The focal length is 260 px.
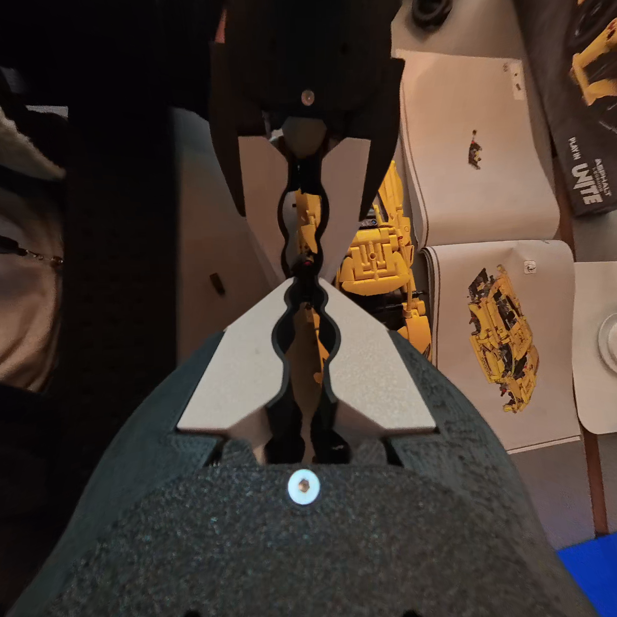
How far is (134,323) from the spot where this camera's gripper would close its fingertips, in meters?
0.197

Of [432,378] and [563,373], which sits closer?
[432,378]

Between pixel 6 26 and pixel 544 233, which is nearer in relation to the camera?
pixel 6 26

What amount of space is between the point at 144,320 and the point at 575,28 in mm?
610

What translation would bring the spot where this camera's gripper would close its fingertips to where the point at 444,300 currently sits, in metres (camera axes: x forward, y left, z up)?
(0.150, -0.160, -0.006)

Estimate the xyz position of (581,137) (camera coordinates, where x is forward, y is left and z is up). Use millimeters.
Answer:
(334, -353, 221)

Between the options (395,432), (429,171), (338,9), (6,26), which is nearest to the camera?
(395,432)

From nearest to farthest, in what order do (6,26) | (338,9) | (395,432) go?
1. (395,432)
2. (338,9)
3. (6,26)

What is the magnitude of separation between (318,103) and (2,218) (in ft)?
1.014

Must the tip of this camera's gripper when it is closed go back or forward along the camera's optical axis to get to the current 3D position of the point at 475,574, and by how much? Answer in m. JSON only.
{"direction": "back", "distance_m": 0.113}

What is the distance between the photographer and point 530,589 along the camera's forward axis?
0.126ft

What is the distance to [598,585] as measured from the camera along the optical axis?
0.875ft

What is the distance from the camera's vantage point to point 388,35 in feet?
0.366

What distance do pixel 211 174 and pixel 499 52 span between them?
44.1 centimetres

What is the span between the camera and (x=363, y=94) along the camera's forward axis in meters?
0.120

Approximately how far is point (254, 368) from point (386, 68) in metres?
0.145

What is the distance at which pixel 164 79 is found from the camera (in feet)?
0.747

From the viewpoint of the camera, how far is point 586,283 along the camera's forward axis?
1.157 ft

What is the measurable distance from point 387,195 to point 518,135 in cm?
25.0

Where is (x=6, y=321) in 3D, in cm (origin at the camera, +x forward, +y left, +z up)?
(24.1, 28.1, -1.2)

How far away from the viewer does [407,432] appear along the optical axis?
2.49 inches

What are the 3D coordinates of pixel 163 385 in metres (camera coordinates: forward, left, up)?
(0.075, 0.042, -0.022)

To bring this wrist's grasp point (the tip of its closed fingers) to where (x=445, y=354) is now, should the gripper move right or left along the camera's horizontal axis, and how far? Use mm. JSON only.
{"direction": "right", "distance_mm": 167}

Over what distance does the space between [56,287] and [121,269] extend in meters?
0.080

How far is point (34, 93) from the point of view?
0.941 ft

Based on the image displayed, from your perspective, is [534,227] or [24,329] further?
[534,227]

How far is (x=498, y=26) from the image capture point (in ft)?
1.212
